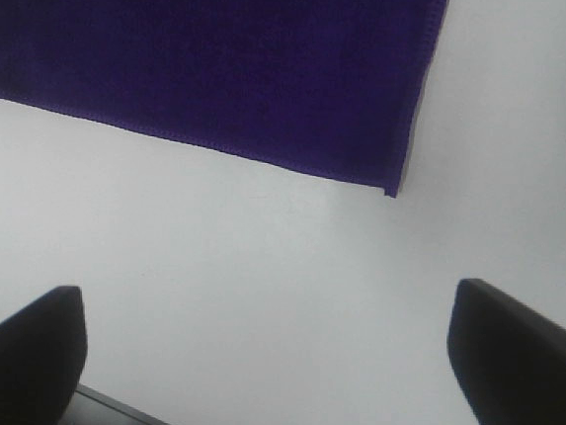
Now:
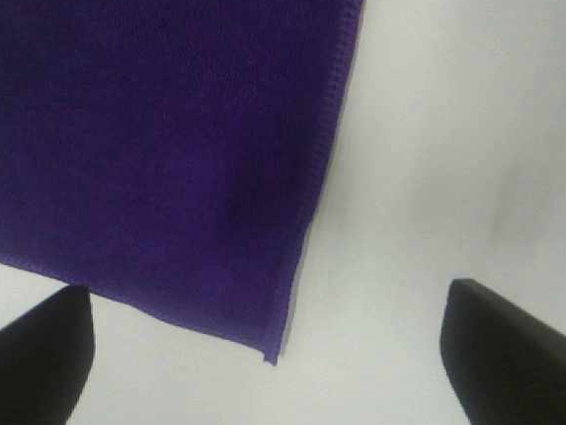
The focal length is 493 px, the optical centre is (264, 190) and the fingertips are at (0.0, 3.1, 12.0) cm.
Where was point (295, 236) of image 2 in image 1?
[414, 79]
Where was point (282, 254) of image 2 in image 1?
[401, 97]
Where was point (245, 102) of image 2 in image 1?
out of view
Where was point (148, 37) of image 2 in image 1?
out of view
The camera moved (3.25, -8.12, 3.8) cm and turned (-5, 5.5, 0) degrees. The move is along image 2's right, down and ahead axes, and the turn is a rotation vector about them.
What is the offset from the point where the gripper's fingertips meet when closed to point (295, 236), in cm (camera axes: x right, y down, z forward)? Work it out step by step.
Match in image 1: (414, 79)
Lens distortion: small
With the camera's turn undone = (414, 79) rotated by (5, -5.5, 0) degrees = (366, 36)
Disparity in y = 36 - 236 = -200 px
Pixels from centre = 36 - 190 = -154 px
Depth = (focal length · move down - pixels from centre · move ahead) / disparity = (493 · (-8.12) - (-154) · 3.8) / (-200) = (-4003.16 - (-585.2)) / (-200) = -3417.96 / (-200) = 17.1 cm
Right of the camera = (x - centre x) · depth / focal length = (295 - 264) · 17.1 / 493 = 1.1 cm
Down from the camera = (y - centre y) · depth / focal length = (236 - 190) · 17.1 / 493 = 1.6 cm
From the fingertips = (right, down, depth) - fingertips = (1.1, 1.6, 17.1) - (0.0, 3.1, 12.0) = (1.1, -1.5, 5.1) cm
Between the fingers? no
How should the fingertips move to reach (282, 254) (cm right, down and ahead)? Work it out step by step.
Match in image 1: (401, 97)
Lens distortion: small
With the camera's turn undone = (401, 97) rotated by (5, -5.5, 0) degrees = (353, 54)
Disparity in y = 54 - 254 = -200 px
Pixels from centre = 54 - 190 = -136 px
Depth = (focal length · move down - pixels from centre · move ahead) / disparity = (493 · (-8.12) - (-136) · 3.8) / (-200) = (-4003.16 - (-516.8)) / (-200) = -3486.36 / (-200) = 17.4 cm
Right of the camera = (x - centre x) · depth / focal length = (282 - 264) · 17.4 / 493 = 0.6 cm
Down from the camera = (y - centre y) · depth / focal length = (254 - 190) · 17.4 / 493 = 2.3 cm
From the fingertips = (right, down, depth) - fingertips = (0.6, 2.3, 17.4) - (0.0, 3.1, 12.0) = (0.6, -0.8, 5.4) cm
Between the fingers? no
